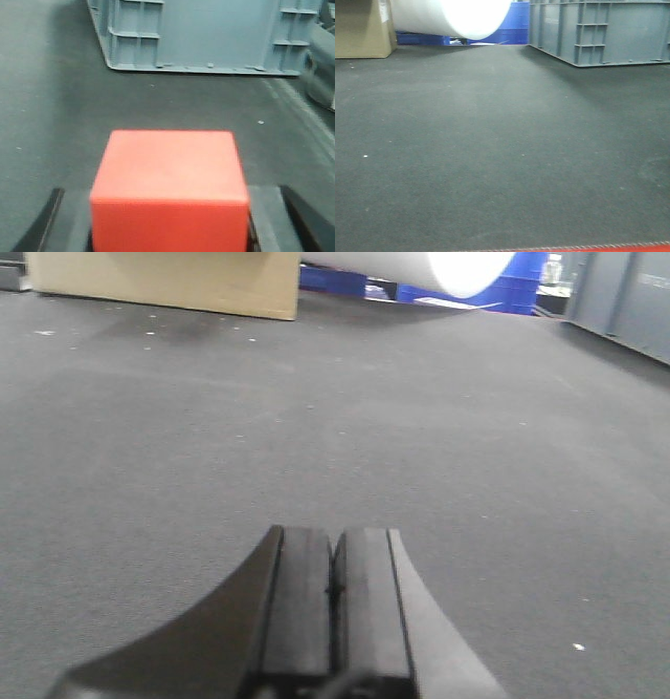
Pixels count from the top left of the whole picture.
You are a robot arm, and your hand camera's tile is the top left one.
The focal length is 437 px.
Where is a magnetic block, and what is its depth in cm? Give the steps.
Position in the image: (169, 228)
Endpoints: (92, 225), (249, 225)
Apparent size = 249 − 92 = 157 px
True size ≈ 3.2 cm
Distance from the camera = focal length × true size / apparent size = 437 × 3.2 / 157 = 8.9 cm
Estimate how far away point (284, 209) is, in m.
0.096
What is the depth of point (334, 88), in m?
0.859
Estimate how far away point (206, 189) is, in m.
0.090
